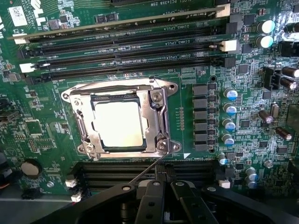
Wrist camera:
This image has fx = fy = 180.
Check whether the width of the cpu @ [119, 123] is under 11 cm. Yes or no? yes
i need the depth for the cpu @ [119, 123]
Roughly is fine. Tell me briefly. It's 16 cm away.
